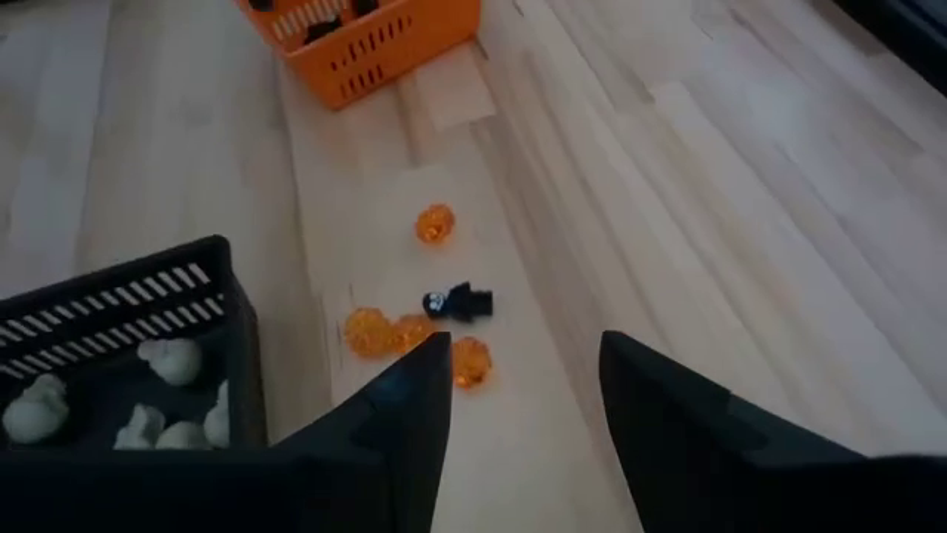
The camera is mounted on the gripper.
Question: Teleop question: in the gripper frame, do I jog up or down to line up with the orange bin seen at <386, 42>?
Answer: up

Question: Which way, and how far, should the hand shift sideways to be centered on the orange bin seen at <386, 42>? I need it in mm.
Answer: left 70 mm

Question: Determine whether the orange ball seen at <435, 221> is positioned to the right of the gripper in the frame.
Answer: no

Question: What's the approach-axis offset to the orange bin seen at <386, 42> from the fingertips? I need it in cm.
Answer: 24.3 cm

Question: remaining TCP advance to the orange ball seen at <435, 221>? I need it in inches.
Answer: 6.2 in

